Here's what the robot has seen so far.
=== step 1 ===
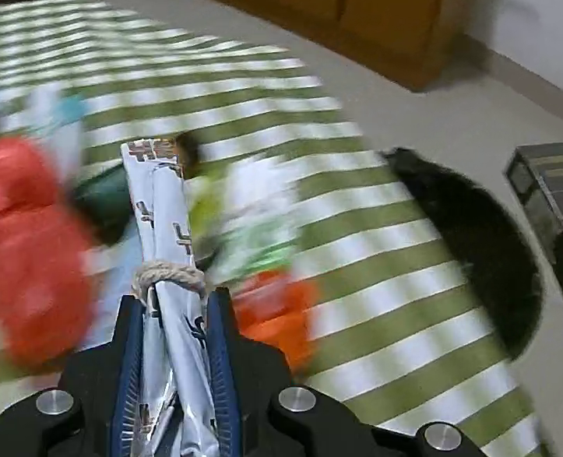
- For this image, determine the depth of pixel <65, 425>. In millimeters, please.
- 67 mm
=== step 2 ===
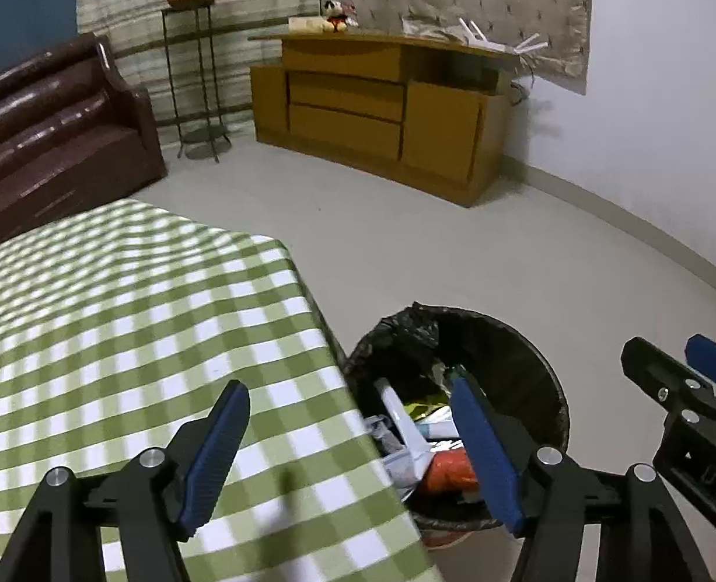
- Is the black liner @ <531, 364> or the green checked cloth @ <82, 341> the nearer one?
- the green checked cloth
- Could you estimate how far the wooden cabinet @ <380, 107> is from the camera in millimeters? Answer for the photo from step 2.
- 1358 mm
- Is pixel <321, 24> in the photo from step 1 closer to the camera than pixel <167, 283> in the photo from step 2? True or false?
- false
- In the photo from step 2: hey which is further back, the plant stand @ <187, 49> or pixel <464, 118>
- the plant stand @ <187, 49>
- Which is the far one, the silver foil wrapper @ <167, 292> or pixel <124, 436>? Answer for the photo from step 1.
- the silver foil wrapper @ <167, 292>
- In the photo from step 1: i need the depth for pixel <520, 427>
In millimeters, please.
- 168 mm
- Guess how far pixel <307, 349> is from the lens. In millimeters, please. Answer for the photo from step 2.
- 187 mm
